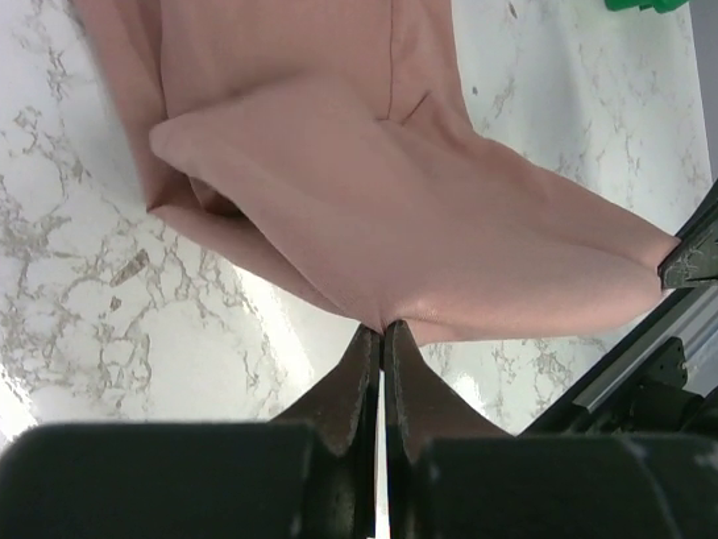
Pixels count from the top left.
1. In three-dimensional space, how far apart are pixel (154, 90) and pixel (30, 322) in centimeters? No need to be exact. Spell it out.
Fourteen centimetres.
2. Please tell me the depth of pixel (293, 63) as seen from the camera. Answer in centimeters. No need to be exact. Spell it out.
Thirty-two centimetres.
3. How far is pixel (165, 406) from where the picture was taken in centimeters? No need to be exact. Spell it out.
Thirty-two centimetres.
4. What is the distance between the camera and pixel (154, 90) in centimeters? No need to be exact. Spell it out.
Twenty-nine centimetres.
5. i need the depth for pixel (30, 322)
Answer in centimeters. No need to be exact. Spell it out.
Twenty-eight centimetres.
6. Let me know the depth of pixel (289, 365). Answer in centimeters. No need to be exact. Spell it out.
Thirty-six centimetres.
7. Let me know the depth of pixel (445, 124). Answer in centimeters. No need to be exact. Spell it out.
Thirty-five centimetres.
